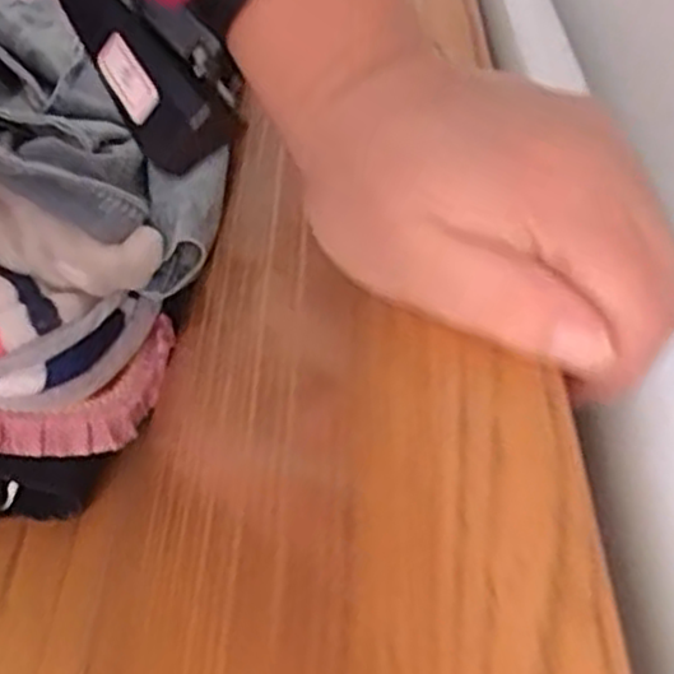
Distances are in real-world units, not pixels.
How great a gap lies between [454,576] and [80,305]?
55.1cm

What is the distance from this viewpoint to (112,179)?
2.207ft

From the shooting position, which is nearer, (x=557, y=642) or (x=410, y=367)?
(x=557, y=642)

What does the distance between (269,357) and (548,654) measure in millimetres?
554

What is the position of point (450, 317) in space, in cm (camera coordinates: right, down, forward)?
(2.8, -0.5, 24.0)

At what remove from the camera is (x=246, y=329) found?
28.36 inches

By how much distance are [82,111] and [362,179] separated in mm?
542

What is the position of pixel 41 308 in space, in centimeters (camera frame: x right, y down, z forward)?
(-21.4, -2.0, 66.6)

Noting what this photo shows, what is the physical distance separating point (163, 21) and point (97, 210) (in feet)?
1.312

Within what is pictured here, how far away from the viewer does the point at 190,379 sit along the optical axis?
2.441ft

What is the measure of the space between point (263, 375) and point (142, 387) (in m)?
0.098

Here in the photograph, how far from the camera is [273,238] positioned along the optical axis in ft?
2.240

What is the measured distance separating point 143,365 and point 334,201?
514 mm

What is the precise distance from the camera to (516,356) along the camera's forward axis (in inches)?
9.22

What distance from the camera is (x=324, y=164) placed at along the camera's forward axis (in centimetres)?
25.4

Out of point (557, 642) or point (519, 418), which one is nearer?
point (557, 642)

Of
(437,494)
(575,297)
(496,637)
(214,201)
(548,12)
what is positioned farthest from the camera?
(214,201)

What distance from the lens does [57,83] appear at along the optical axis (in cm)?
72.8

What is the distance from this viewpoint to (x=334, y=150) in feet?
0.827

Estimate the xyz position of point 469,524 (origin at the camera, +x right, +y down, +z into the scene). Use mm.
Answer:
(27, 38, 197)

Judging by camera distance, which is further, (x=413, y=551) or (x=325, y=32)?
(x=325, y=32)

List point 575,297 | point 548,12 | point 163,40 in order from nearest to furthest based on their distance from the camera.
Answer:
point 575,297 → point 163,40 → point 548,12

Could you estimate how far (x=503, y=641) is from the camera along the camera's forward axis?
177 millimetres
